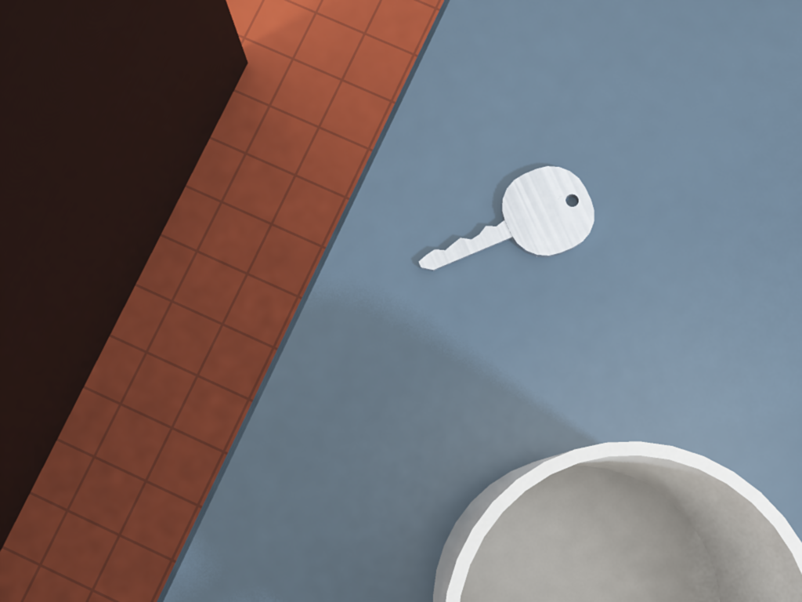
Depth check: which is nearer the camera, the point at (677, 556) or the point at (292, 80)? Answer: The point at (677, 556)
Depth check: which is nearer the camera, the point at (365, 155) or the key at (530, 219)? Answer: The key at (530, 219)
Depth check: which is nearer the camera, the point at (764, 584) or the point at (591, 223)? Answer: The point at (764, 584)
